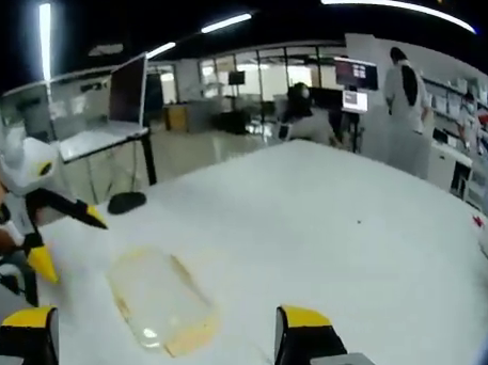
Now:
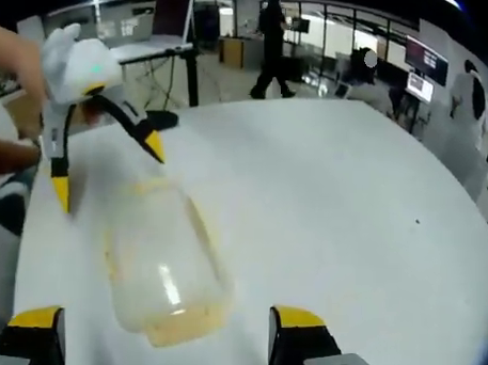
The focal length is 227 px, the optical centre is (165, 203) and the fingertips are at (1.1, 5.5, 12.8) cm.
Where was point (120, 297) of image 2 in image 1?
[135, 331]
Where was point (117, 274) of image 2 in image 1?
[130, 315]
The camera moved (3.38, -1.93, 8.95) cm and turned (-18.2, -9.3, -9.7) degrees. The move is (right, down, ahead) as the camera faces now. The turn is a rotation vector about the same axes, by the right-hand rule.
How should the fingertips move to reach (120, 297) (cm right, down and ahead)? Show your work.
In image 1: (135, 331)
Lens distortion: too large to triangulate
Depth ≈ 20.1 cm
Right of the camera ≈ -4.3 cm
Down from the camera ≈ 9.0 cm
From the fingertips = (right, down, depth) - fingertips = (-4.3, 9.0, 20.1) - (1.1, 5.5, 12.8) = (-5.4, 3.5, 7.3) cm
If I closed now, would that point be between the fingertips? no
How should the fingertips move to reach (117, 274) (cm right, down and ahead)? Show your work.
In image 1: (130, 315)
Lens distortion: too large to triangulate
Depth ≈ 21.9 cm
Right of the camera ≈ -4.8 cm
Down from the camera ≈ 7.2 cm
From the fingertips = (right, down, depth) - fingertips = (-4.8, 7.2, 21.9) - (1.1, 5.5, 12.8) = (-5.9, 1.7, 9.1) cm
If I closed now, would that point be between the fingertips? no
